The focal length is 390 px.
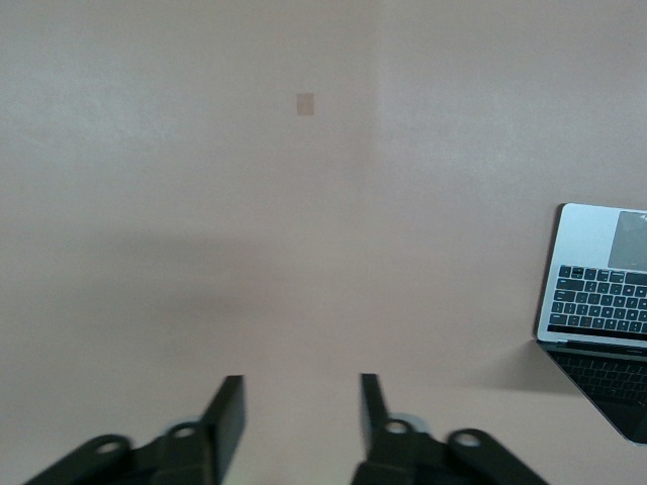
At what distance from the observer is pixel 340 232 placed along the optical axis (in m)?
0.576

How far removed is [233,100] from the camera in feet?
1.794

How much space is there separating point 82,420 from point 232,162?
490mm

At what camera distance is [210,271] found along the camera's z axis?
1.931 ft

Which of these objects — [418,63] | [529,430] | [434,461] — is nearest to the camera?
[434,461]

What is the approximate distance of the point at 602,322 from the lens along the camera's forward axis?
0.589 metres

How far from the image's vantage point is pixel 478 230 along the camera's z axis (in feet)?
1.879

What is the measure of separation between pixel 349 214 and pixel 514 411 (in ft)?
1.352

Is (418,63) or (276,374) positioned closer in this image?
(418,63)

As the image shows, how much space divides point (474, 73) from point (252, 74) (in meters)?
0.307

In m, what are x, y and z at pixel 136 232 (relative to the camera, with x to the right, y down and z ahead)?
(-0.282, -0.021, 0.580)

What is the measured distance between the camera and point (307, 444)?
0.635 m

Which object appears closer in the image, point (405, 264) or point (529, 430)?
point (405, 264)

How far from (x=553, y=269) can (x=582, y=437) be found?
0.949 ft

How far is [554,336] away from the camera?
59.4cm

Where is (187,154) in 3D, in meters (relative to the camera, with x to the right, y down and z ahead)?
(-0.200, -0.133, 0.560)

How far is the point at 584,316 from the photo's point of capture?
1.927 feet

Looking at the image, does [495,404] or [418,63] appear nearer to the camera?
[418,63]

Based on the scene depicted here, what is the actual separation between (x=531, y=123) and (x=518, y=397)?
41.9 cm

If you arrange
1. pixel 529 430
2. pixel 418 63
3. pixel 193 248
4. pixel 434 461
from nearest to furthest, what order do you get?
pixel 434 461 < pixel 418 63 < pixel 193 248 < pixel 529 430

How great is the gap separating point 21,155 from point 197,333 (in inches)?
14.34

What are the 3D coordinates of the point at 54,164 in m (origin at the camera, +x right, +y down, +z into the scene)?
(-0.397, -0.121, 0.565)

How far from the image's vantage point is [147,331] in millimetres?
607
